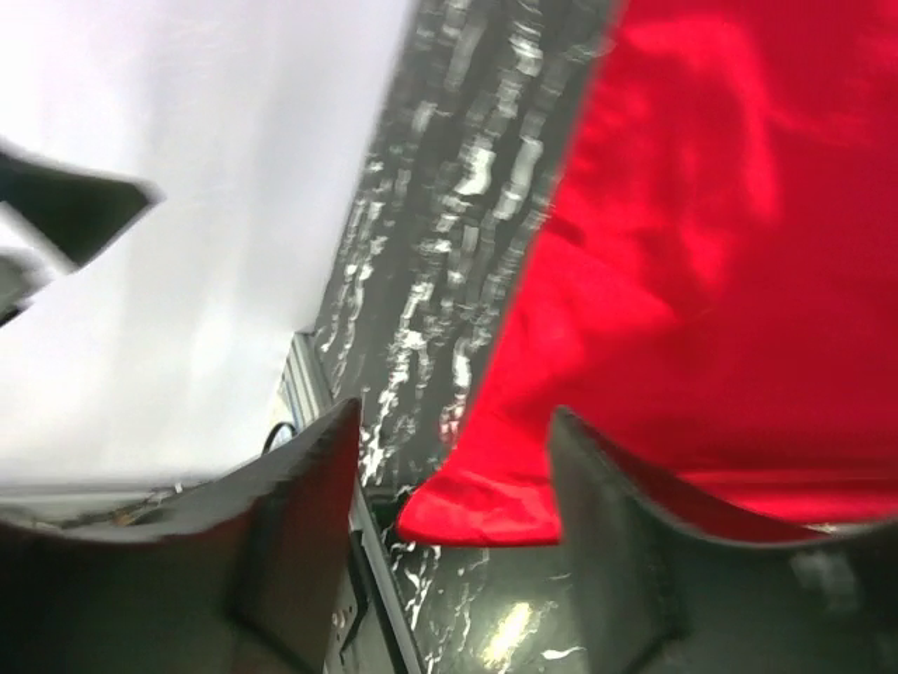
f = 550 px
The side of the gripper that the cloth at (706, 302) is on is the right.
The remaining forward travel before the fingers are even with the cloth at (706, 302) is 7 centimeters.
